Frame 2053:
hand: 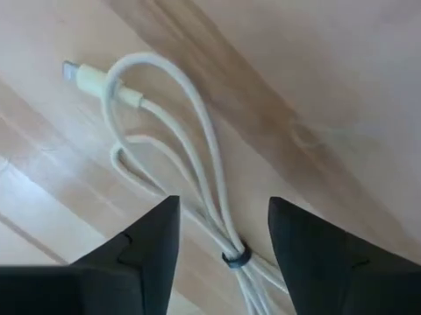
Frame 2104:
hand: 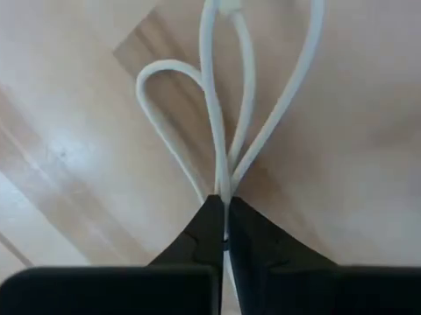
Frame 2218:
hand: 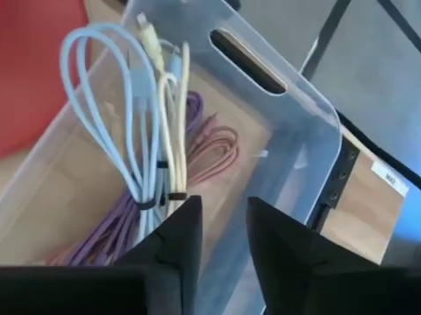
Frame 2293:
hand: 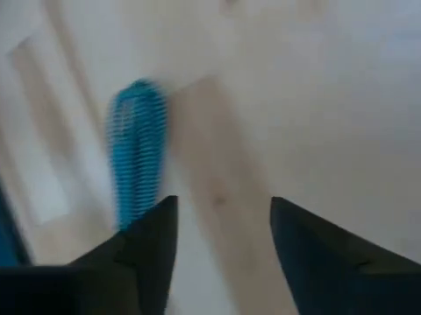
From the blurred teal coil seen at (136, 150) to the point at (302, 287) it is 0.105 m.
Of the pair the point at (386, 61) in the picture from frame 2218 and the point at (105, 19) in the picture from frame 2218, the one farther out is the point at (386, 61) in the picture from frame 2218.
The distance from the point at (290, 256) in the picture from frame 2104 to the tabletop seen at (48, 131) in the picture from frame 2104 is 0.119 m.
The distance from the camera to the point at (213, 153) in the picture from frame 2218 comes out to 0.207 m.
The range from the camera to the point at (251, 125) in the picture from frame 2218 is 0.230 m.
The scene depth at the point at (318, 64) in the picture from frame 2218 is 1.375 m.
